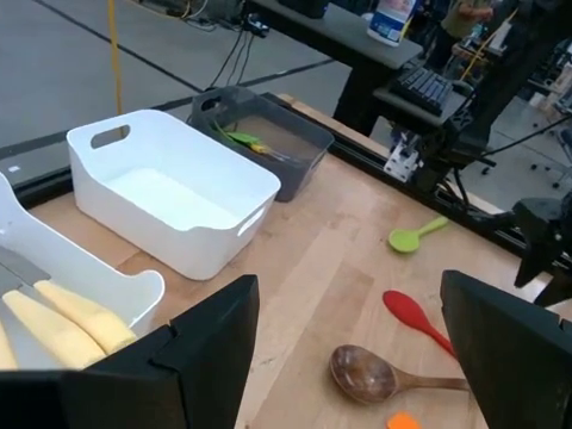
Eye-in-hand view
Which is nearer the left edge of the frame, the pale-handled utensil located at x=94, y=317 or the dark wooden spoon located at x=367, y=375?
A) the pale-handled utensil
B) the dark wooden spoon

A

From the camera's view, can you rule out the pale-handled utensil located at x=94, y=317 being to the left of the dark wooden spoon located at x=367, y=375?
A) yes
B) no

B

